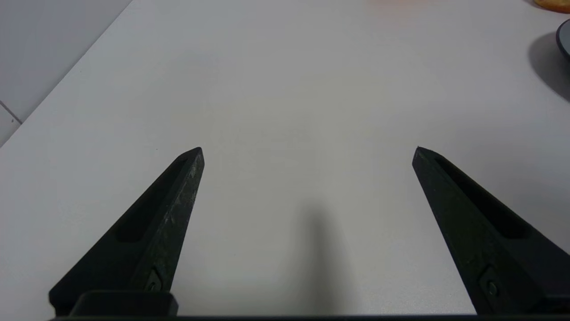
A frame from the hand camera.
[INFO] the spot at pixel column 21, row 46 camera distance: 326 mm
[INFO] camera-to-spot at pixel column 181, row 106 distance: 331 mm
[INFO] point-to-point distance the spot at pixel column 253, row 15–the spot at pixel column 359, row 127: 292 mm
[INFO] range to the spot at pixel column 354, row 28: 430 mm
